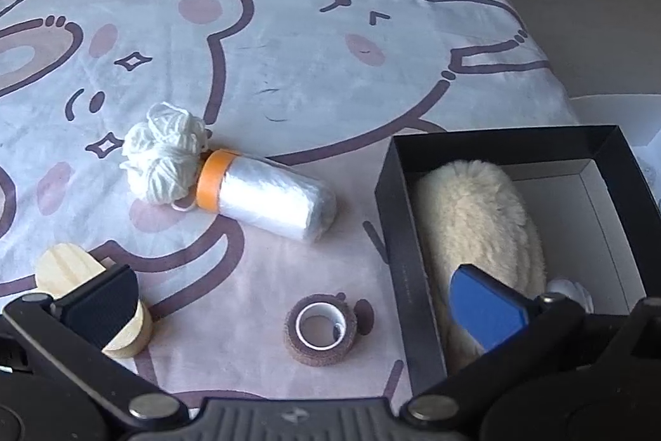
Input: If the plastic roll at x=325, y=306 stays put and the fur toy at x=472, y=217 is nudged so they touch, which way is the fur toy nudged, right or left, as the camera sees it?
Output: left
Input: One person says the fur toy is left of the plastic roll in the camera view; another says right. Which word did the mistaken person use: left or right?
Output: left
